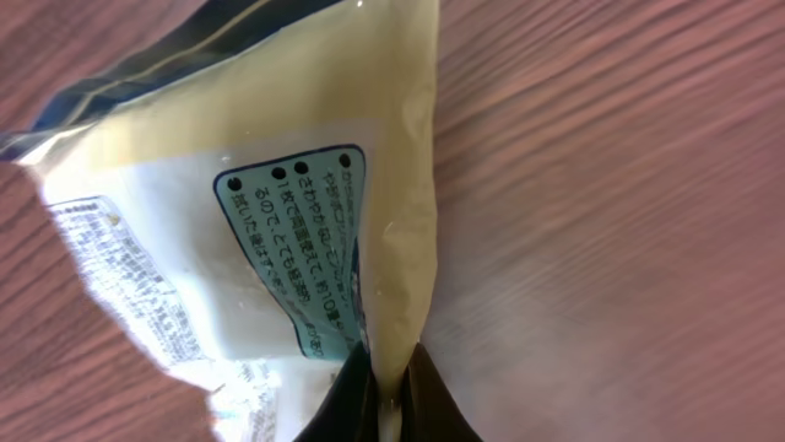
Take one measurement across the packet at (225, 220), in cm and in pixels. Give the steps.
True size: about 16.9 cm
Opposite edges: (54, 220), (434, 220)
Size in pixels = 434 - 54 = 380 px
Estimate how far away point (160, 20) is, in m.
0.156
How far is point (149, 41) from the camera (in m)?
0.158
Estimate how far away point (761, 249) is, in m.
0.205
